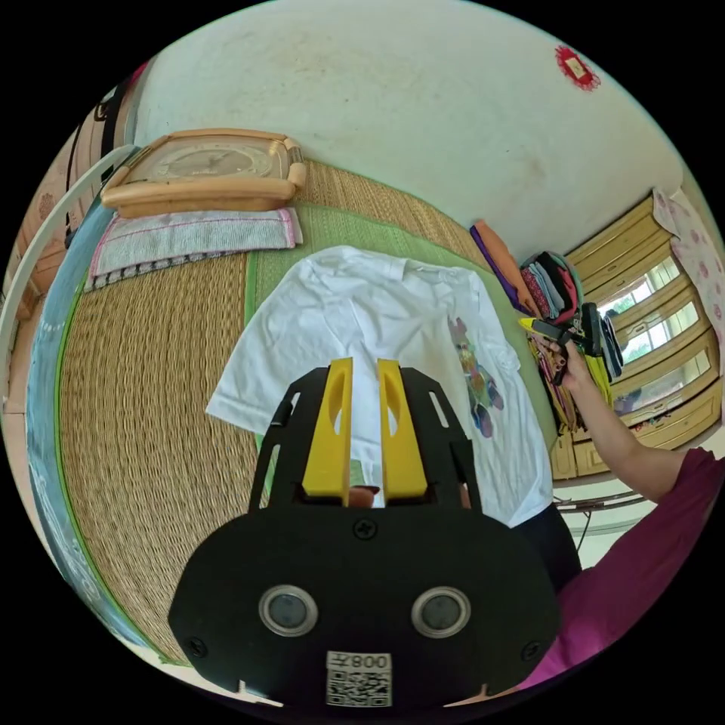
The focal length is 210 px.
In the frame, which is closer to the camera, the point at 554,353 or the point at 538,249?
the point at 554,353

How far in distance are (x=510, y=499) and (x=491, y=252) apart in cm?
107.1

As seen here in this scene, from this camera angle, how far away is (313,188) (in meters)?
0.420

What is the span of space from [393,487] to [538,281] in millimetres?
1811

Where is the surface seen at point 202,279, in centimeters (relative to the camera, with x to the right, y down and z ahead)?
(-23.6, -12.9, 23.7)

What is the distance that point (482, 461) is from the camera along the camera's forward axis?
0.380 metres

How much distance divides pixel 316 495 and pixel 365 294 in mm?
350

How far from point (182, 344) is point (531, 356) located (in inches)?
42.97

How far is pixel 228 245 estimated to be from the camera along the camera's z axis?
25.1 cm

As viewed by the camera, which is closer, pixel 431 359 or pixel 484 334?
pixel 431 359

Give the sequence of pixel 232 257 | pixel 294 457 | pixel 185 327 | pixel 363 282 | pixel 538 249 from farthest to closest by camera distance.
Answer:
pixel 538 249
pixel 363 282
pixel 232 257
pixel 185 327
pixel 294 457

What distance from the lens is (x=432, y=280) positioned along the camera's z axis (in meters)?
0.506

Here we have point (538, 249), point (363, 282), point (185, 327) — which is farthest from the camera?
point (538, 249)

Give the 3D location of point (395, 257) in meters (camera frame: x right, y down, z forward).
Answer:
(0.070, -0.256, 0.445)

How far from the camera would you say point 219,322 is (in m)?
0.237

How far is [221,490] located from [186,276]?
29.1cm

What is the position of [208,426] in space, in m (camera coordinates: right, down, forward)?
(-0.175, 0.064, 0.195)

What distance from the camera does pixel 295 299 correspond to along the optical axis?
29.0cm

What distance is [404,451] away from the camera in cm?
7.3

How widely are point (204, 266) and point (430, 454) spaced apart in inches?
14.40

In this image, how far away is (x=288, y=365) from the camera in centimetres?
25.9

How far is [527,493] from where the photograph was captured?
43.3cm

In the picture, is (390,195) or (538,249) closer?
(390,195)
